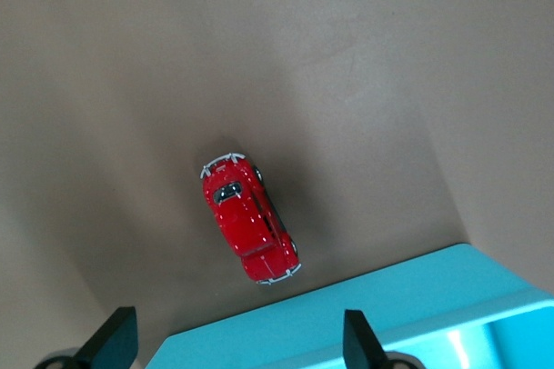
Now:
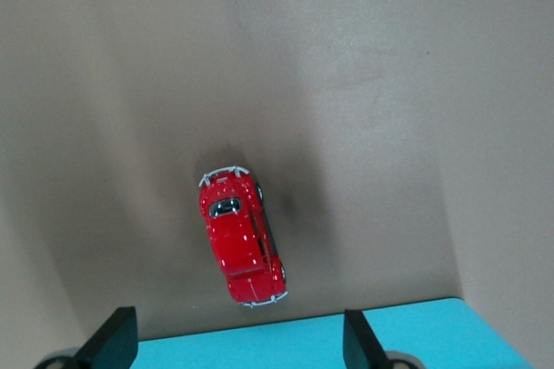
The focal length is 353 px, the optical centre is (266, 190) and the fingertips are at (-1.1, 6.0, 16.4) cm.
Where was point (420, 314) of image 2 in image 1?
[431, 264]
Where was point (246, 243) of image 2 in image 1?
[253, 224]
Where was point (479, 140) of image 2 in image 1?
[458, 87]
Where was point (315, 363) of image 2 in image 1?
[336, 323]
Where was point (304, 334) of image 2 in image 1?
[323, 301]
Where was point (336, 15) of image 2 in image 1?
out of view
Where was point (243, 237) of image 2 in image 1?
[250, 219]
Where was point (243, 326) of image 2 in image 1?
[265, 304]
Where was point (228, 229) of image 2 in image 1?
[235, 213]
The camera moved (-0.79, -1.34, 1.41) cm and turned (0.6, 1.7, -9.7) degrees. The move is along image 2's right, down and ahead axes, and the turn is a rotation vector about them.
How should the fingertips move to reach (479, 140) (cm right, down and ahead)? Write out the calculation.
Match in image 1: (458, 87)
Lens distortion: small
Corrected for the turn = (458, 87) rotated by (-0.6, -1.7, 9.7) degrees = (458, 125)
Parallax in x = 458 − 479 = -21 px
Pixels from centre = 458 − 266 = 192 px
Depth = (focal length × move right − pixels from centre × move ahead) / parallax = (353 × (-0.79) − 192 × 1.41) / (-21) = (-278.87 − 270.72) / (-21) = -549.59 / (-21) = 26.2 cm
Right of the camera ≈ 16.0 cm
Down from the camera ≈ -3.8 cm
Offset = (right, down, depth) − fingertips = (16.0, -3.8, 26.2) − (-1.1, 6.0, 16.4) = (17.1, -9.8, 9.8) cm
Would closing now pinch that exact spot? no
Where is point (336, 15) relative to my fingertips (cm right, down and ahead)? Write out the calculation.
Match in image 1: out of view, so can't triangulate
Estimated depth ≈ 24.1 cm
Right of the camera = (x − centre x) × depth / focal length = (336 − 266) × 24.1 / 353 = 4.8 cm
Down from the camera = (y − centre y) × depth / focal length = (15 − 190) × 24.1 / 353 = -11.9 cm
Offset = (right, down, depth) − fingertips = (4.8, -11.9, 24.1) − (-1.1, 6.0, 16.4) = (5.9, -17.9, 7.7) cm
Would closing now pinch that exact spot? no
